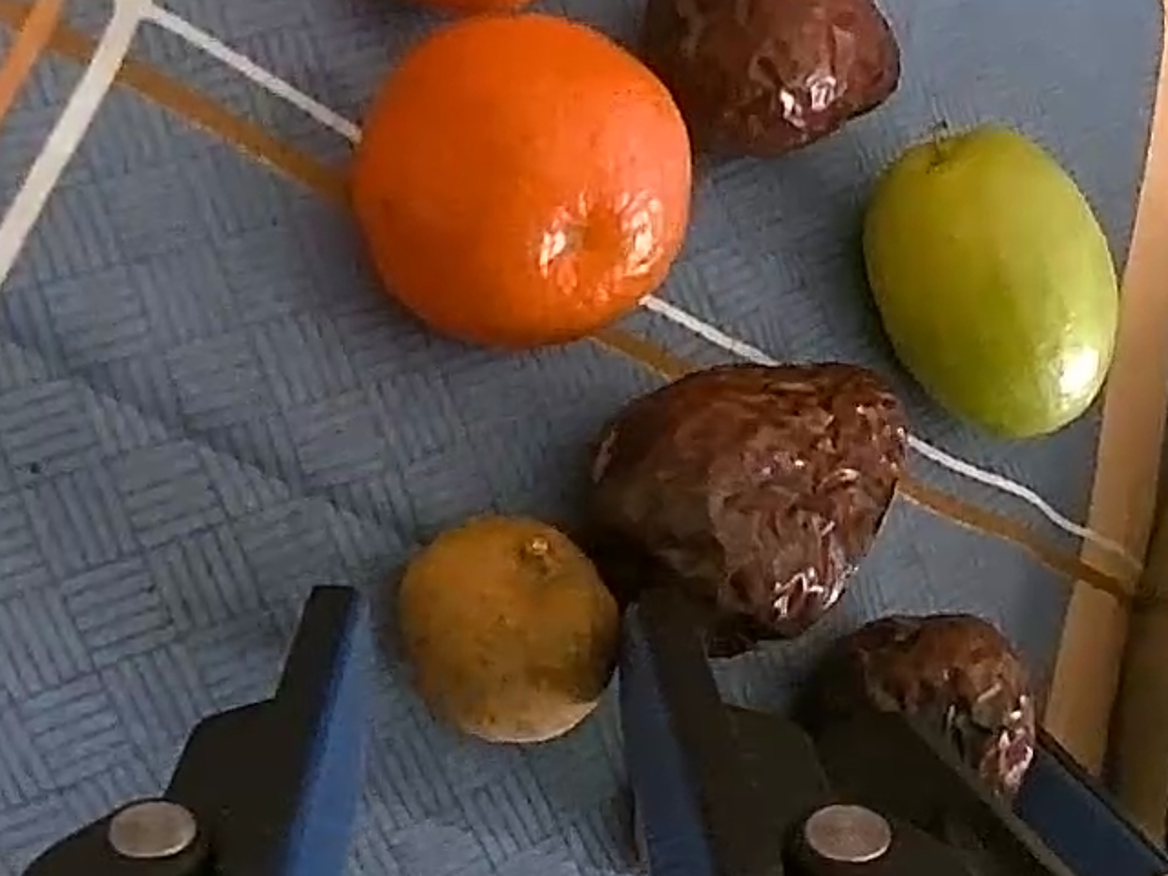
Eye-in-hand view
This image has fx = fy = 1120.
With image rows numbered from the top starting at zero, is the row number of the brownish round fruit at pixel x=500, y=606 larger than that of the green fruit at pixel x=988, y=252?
Yes.
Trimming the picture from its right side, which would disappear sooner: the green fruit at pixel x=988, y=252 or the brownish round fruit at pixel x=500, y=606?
The green fruit.
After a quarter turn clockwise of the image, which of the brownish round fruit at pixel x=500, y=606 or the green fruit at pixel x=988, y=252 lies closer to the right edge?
The green fruit.
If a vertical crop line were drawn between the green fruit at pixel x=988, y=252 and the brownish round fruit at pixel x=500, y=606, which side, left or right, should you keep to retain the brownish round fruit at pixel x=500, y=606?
Left.
